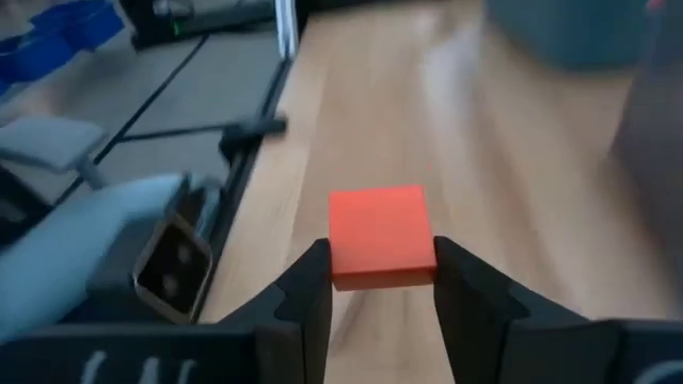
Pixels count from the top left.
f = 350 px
**Before I pick it up, is the red-orange block at (380, 229) wider than 0.7 inches? True or false?**
True

